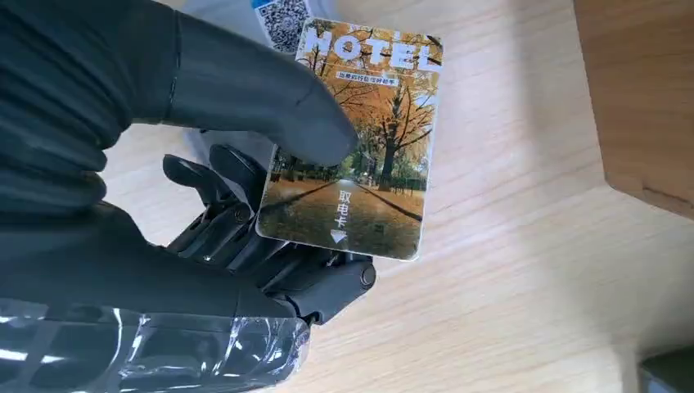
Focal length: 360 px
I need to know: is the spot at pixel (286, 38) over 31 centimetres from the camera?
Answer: No
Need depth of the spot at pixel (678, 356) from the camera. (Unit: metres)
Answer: 0.243 metres
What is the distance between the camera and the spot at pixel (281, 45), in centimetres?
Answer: 16.5 centimetres
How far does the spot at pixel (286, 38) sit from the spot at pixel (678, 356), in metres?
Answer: 0.325 metres
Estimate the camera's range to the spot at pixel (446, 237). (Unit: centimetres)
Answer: 20.8 centimetres
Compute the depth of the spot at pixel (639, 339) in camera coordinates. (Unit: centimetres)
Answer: 24.4 centimetres
